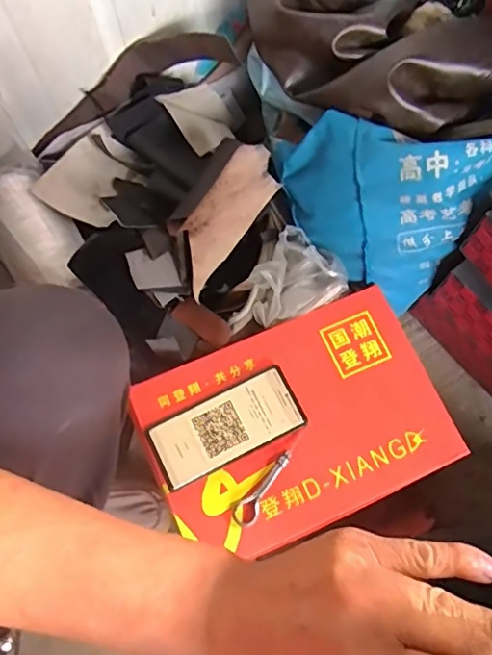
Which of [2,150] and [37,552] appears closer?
[37,552]

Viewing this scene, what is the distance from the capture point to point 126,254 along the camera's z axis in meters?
0.590

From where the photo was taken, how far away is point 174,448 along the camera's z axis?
1.856ft

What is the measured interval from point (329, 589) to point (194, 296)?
43.2 cm

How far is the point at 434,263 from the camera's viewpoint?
61.4 cm

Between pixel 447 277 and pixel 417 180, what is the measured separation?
125 mm

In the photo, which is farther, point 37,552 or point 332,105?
point 332,105

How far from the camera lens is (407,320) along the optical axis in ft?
2.371

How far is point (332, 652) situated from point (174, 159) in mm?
557

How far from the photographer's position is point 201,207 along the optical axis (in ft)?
1.879

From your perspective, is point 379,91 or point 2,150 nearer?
point 379,91

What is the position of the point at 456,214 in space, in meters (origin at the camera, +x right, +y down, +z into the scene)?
(0.217, -0.115, 0.562)

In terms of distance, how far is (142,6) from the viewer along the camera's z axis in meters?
0.566

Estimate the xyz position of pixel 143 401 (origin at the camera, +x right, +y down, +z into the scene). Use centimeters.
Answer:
(-10.9, 7.9, 58.7)

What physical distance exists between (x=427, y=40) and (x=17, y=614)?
0.551 meters

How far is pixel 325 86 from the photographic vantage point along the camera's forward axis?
546 mm

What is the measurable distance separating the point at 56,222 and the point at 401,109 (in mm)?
379

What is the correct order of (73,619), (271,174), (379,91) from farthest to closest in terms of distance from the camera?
1. (271,174)
2. (379,91)
3. (73,619)

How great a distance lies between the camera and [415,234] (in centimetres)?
57.9

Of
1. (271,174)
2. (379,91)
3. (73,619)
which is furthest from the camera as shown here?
(271,174)

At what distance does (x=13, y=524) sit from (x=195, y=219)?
1.246 ft

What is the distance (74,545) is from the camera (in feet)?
0.861

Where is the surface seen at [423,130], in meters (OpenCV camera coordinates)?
(0.175, -0.195, 0.546)
